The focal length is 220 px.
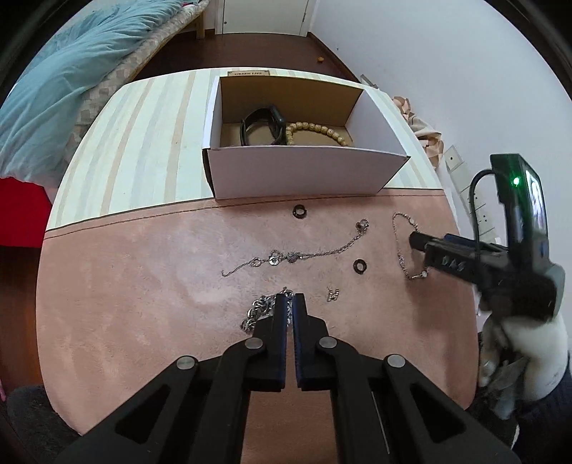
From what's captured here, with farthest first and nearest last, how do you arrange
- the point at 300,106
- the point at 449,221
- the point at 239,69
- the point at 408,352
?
the point at 239,69, the point at 449,221, the point at 300,106, the point at 408,352

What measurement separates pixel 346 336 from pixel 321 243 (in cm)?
8.7

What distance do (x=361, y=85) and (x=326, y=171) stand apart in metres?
0.328

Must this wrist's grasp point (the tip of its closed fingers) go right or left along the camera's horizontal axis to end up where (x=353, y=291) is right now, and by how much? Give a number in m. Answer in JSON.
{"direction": "right", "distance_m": 0.060}

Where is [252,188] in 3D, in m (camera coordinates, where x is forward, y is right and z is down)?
(0.191, -0.031, -0.048)

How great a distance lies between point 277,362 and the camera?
7.3 centimetres

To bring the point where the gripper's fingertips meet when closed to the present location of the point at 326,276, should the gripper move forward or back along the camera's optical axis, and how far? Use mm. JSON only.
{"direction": "forward", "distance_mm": 60}

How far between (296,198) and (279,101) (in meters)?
0.123

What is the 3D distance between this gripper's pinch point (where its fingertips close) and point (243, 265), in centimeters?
6.4

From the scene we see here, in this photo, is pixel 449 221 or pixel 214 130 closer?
pixel 214 130

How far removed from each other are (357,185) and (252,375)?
7.78 inches

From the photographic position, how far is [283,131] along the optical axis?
0.715 feet

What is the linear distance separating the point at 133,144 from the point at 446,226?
0.428m

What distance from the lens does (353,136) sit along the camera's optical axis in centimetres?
25.5

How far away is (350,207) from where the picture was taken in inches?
8.72

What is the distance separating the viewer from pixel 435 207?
0.252m

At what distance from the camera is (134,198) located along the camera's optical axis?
0.602 ft

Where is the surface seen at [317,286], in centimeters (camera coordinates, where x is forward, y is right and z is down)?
(18.6, 2.6, 3.8)

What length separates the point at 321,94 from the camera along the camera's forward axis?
0.704ft

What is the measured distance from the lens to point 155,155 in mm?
206

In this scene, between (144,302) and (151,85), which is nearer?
(144,302)

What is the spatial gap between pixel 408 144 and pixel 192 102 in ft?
1.113

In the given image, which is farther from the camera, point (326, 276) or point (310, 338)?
point (326, 276)

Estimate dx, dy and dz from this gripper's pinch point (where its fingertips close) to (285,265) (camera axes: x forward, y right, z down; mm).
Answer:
(57, -1, -15)

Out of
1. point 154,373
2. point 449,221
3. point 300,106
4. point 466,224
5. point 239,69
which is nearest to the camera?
point 154,373

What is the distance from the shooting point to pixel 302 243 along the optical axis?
19.7 cm

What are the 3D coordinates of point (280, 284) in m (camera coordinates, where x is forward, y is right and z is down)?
(0.181, -0.006, 0.035)
